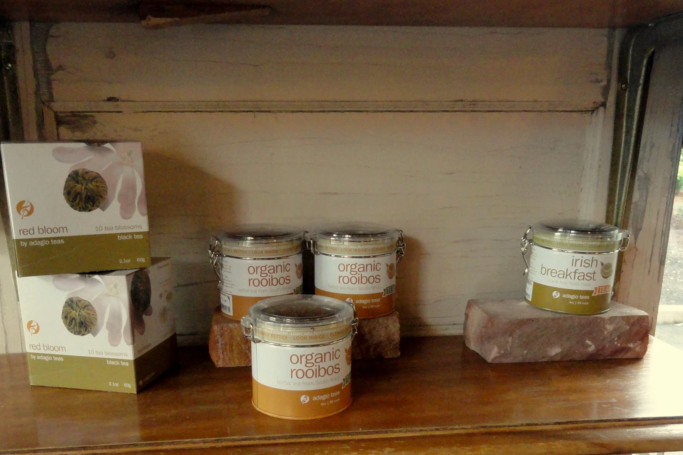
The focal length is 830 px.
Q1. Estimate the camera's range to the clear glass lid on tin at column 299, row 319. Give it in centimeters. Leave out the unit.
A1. 65.4

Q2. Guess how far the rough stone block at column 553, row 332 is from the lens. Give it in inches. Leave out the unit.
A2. 30.4

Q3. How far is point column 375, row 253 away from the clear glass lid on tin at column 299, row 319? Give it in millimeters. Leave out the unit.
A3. 133

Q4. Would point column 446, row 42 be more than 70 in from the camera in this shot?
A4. no

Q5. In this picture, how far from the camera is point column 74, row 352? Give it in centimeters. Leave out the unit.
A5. 70.8

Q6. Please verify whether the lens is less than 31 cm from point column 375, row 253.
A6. no

